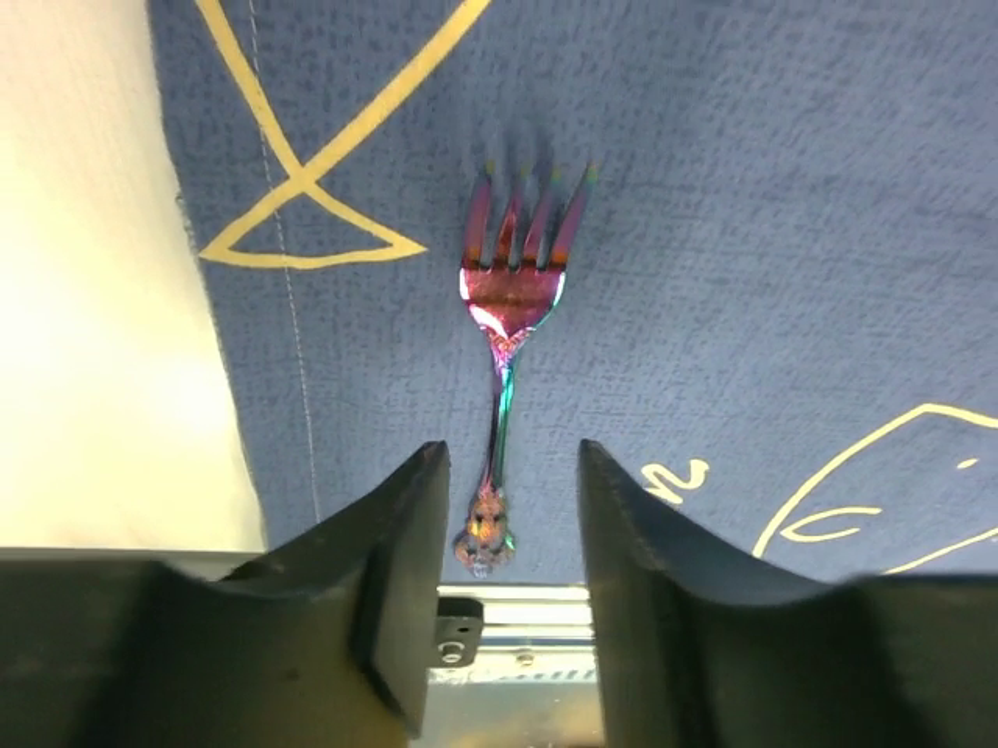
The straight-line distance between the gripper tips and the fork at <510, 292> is 4 cm.
